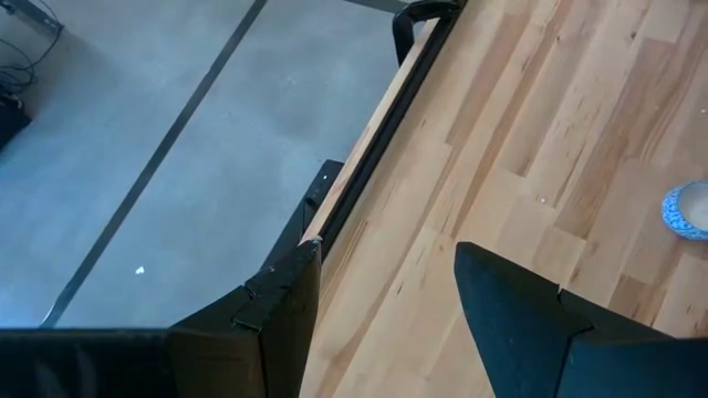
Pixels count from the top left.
The blue-patterned candle cup seen at (684, 206) sits 17.0 inches from the gripper's fingertips.
